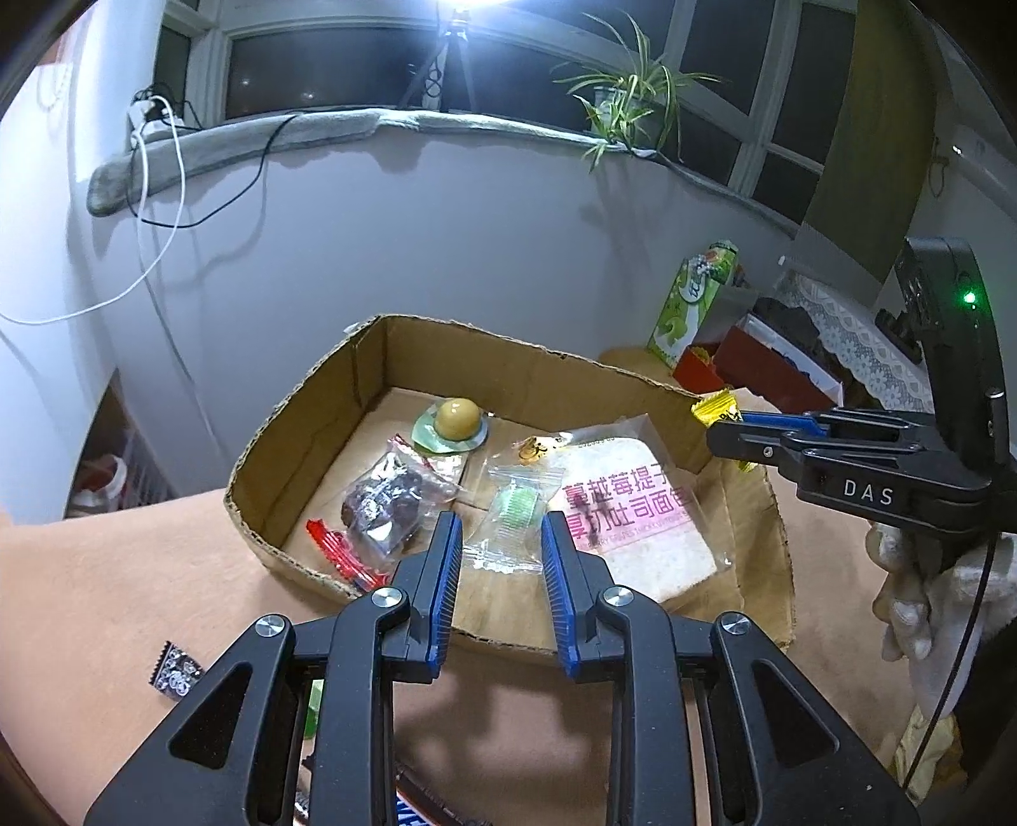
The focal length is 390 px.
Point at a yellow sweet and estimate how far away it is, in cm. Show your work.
Position in the image: (457, 420)
Endpoints: (435, 419), (480, 419)
Size in the image = 480 - 435 = 45 px
Real size ≈ 2.8 cm
Distance from the camera = focal length · real size / size in the image = 390 · 2.8 / 45 = 24.3 cm
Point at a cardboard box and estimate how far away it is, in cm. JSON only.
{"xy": [365, 394], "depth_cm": 25.0}
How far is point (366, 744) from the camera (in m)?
0.04
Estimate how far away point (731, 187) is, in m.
1.49
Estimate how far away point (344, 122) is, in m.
0.35
